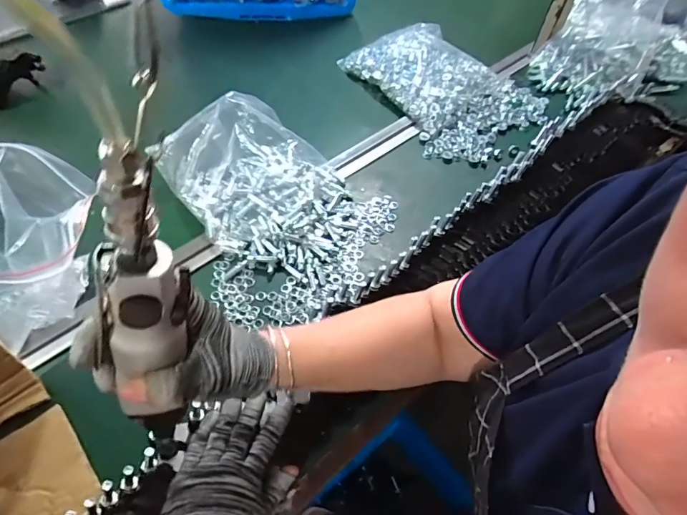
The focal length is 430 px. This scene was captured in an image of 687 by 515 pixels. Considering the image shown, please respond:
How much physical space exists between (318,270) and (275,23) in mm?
606

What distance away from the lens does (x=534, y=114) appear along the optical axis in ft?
2.460

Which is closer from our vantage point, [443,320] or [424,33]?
[443,320]

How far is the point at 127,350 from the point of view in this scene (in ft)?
0.839

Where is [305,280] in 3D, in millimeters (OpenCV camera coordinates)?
(-48, 28, 536)

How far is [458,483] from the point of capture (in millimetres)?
415

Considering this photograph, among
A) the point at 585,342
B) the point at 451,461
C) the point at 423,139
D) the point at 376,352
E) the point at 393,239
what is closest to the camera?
the point at 585,342

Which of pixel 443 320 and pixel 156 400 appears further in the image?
pixel 443 320

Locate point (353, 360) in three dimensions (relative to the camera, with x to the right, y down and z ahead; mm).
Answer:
(8, 89, 375)

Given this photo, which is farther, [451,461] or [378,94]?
[378,94]

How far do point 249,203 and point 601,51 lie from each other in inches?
28.64

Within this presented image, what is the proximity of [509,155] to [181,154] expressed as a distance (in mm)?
495

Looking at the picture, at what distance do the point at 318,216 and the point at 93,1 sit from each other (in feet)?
2.358

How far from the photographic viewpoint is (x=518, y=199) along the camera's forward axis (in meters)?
0.608

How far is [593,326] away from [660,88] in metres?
0.801

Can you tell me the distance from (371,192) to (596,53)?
55.3 cm

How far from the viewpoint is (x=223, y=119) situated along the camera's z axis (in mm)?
584

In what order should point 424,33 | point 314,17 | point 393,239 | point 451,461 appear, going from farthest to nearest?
1. point 314,17
2. point 424,33
3. point 393,239
4. point 451,461

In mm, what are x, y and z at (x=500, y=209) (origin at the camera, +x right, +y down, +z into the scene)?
(220, -67, 603)

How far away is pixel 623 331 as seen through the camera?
0.801 ft

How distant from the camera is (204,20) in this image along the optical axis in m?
0.853

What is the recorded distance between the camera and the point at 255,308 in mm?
515

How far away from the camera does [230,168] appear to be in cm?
61.7
